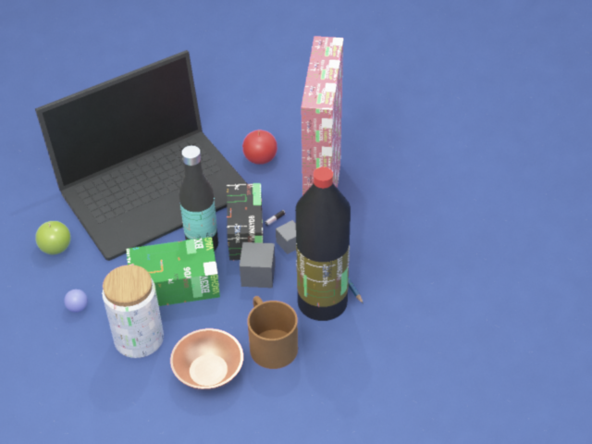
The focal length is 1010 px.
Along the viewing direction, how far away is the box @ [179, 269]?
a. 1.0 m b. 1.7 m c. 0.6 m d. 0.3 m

b. 1.7 m

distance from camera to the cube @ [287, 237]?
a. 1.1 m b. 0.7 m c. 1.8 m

c. 1.8 m

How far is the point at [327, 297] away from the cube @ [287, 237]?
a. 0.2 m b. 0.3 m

a. 0.2 m

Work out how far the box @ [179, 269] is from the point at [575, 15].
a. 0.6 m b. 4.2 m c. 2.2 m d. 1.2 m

d. 1.2 m

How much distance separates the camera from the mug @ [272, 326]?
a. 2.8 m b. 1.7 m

b. 1.7 m

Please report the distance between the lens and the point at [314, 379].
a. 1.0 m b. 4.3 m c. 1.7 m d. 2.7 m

c. 1.7 m

